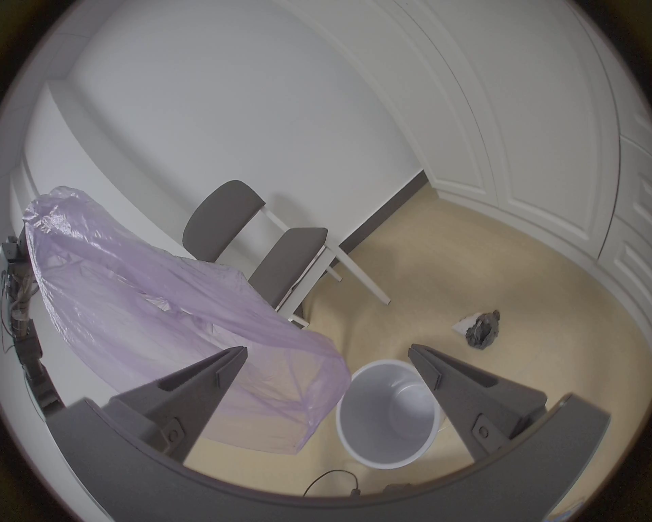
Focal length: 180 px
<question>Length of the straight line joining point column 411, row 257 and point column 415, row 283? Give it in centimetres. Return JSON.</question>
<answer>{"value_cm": 14.5}</answer>
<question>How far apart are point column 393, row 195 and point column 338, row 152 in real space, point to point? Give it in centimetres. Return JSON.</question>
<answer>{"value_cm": 42.8}</answer>
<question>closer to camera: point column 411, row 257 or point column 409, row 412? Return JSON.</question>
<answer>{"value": "point column 409, row 412"}</answer>
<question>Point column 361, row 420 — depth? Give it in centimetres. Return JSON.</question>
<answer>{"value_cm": 35.4}</answer>
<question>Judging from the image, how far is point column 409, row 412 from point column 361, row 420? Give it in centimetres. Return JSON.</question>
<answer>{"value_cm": 17.0}</answer>
